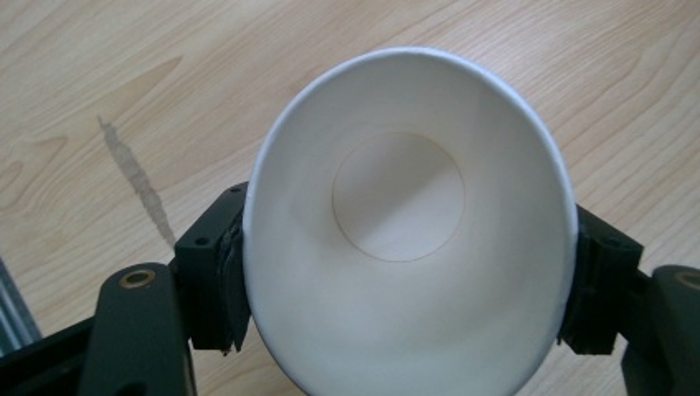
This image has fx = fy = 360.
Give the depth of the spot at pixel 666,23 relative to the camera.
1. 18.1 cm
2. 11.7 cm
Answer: 1
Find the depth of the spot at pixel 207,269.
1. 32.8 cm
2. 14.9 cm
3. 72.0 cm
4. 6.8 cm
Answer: 4
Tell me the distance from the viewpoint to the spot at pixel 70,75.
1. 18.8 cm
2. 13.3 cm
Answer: 1
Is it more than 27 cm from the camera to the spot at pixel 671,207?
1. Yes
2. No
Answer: 2
